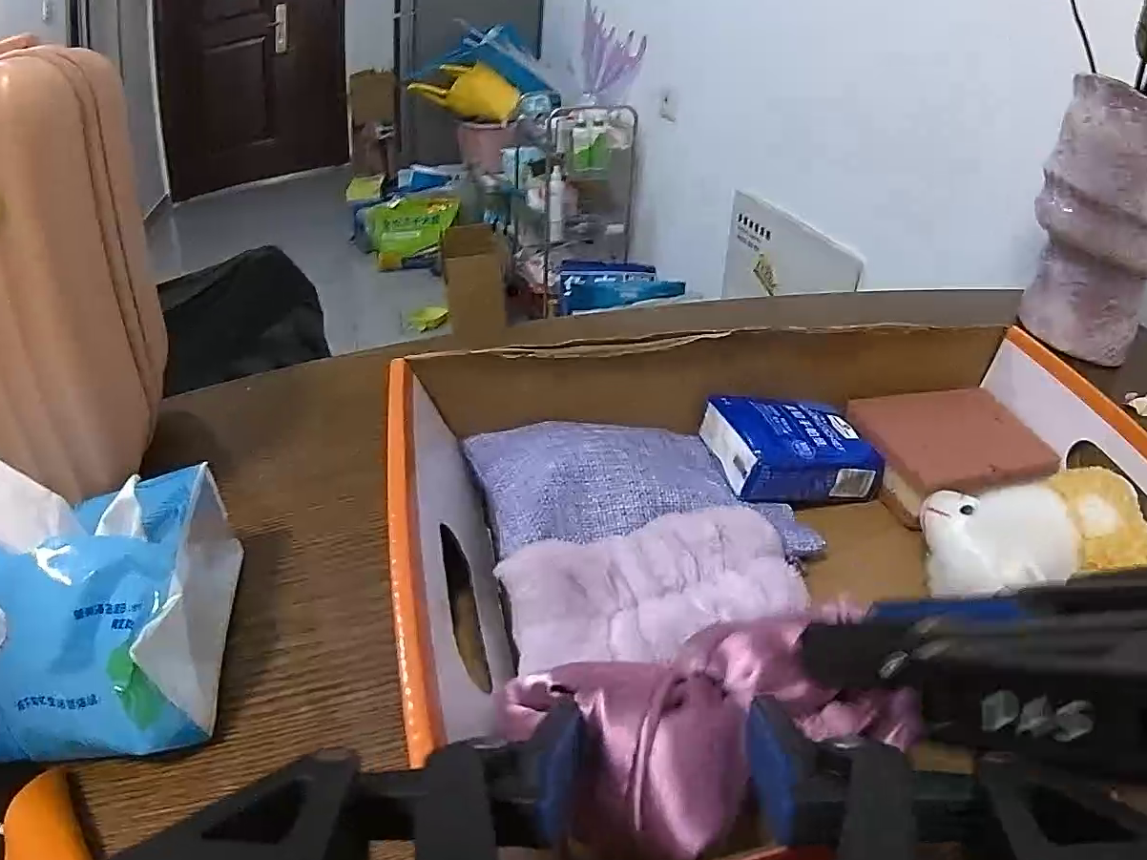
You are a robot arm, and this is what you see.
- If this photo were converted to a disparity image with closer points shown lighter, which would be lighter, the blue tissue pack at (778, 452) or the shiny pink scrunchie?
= the shiny pink scrunchie
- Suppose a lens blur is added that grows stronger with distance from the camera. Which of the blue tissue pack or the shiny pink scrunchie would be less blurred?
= the shiny pink scrunchie
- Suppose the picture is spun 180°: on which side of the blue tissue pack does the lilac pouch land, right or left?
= right
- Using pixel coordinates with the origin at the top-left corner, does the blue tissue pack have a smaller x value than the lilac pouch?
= no
